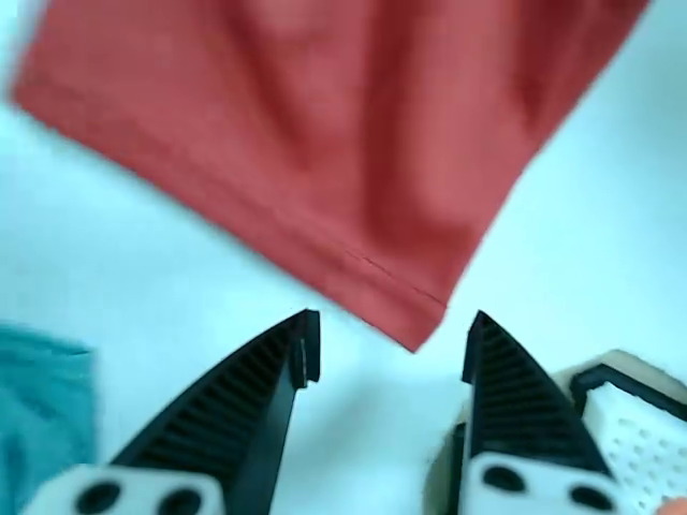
[INFO] depth order the teal shirt @ (38, 397) vs the red shirt @ (321, 140) - farther: The teal shirt.
[INFO] depth order point (454, 300) vs point (506, 118) - farther: Point (454, 300).
[INFO] depth order point (175, 140) vs point (444, 289) - farther: Point (444, 289).
[INFO] depth order point (170, 244) vs point (131, 455) - farther: Point (170, 244).
[INFO] point (545, 396) depth value: 9 cm.
[INFO] the red shirt @ (321, 140) ↔ the teal shirt @ (38, 397) distance: 15 cm.
